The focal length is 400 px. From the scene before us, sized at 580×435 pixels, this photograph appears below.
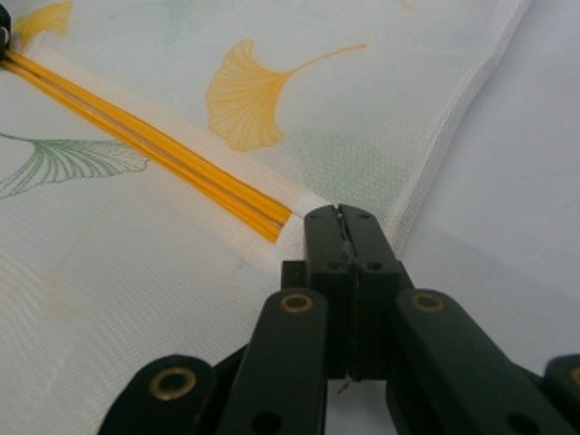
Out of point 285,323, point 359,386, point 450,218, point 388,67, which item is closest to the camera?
point 285,323

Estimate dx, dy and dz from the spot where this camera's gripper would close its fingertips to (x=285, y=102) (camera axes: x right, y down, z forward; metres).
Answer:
(-0.014, -0.043, 0.013)

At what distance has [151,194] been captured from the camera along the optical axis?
0.130 metres

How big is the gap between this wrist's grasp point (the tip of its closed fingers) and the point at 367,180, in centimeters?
2.1

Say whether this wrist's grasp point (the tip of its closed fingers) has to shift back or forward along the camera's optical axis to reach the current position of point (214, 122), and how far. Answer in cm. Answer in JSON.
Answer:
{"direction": "forward", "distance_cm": 2.2}

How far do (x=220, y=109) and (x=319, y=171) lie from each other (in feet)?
0.160

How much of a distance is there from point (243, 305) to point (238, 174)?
40 millimetres

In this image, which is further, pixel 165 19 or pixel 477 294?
pixel 165 19

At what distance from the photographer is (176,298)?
0.104 metres

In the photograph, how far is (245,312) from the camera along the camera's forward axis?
0.318 ft

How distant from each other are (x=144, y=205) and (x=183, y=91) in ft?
0.165

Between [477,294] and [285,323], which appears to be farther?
[477,294]

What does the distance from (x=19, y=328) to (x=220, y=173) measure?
2.91 inches

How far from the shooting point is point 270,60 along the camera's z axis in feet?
0.454

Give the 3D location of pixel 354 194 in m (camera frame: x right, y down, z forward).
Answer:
(0.017, -0.006, 0.101)

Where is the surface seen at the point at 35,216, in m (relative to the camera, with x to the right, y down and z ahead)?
(-0.090, 0.000, 0.141)

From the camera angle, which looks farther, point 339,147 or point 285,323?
point 339,147

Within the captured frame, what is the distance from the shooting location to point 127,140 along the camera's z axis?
0.487 feet

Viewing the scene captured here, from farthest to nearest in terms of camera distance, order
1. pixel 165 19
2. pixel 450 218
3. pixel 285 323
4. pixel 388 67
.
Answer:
1. pixel 165 19
2. pixel 388 67
3. pixel 450 218
4. pixel 285 323

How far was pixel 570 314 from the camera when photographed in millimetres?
88

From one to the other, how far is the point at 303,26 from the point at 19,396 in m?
0.147

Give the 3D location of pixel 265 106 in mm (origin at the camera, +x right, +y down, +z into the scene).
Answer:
(-8, -36, 128)

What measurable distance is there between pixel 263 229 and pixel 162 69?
9.9 centimetres

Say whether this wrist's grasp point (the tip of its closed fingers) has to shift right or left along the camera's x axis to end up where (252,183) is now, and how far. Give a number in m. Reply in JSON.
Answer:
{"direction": "left", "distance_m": 0.023}

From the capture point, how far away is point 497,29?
12.3 centimetres

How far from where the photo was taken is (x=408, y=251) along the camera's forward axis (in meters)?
0.097

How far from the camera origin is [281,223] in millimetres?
103
